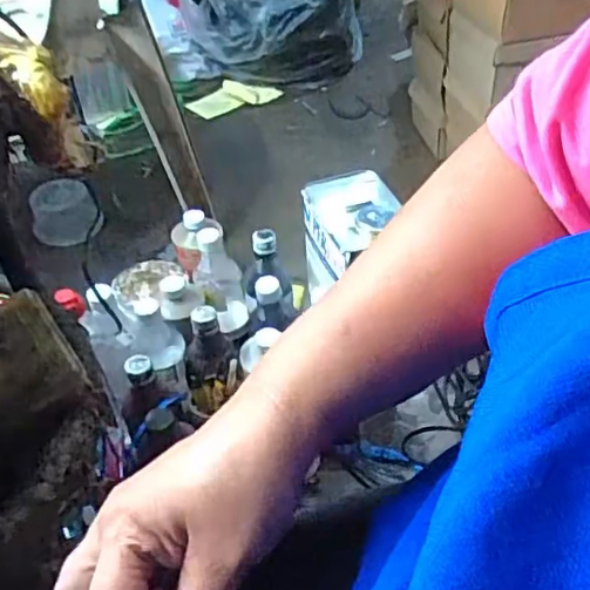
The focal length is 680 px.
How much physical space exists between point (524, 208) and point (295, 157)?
3.812 feet

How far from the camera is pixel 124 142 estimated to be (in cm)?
142.0

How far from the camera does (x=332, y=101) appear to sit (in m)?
1.584

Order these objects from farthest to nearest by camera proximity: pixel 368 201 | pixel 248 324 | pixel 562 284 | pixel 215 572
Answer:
pixel 248 324
pixel 368 201
pixel 215 572
pixel 562 284

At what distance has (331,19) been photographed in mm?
1542

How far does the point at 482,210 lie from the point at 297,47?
134.8cm

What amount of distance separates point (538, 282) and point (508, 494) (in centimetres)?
6.2

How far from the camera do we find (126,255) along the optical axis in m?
1.219

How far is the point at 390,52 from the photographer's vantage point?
5.401 ft

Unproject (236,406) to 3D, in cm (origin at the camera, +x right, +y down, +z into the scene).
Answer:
(-2.4, 4.8, 29.4)

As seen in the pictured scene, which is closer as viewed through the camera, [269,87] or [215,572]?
[215,572]

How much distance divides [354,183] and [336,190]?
0.090 feet

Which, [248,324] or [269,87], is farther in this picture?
[269,87]

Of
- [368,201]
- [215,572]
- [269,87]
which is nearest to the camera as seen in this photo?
[215,572]

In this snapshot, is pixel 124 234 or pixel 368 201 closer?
pixel 368 201

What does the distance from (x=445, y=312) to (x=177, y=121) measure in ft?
2.761

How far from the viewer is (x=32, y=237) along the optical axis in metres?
1.186

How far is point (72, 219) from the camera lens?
4.003ft

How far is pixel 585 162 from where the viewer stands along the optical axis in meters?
0.271

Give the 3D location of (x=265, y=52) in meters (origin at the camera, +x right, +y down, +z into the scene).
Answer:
(-0.056, -0.527, 1.533)

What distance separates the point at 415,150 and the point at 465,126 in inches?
6.72

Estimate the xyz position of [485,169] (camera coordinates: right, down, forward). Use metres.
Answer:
(0.087, -0.056, 0.305)

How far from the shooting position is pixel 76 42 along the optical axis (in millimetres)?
850
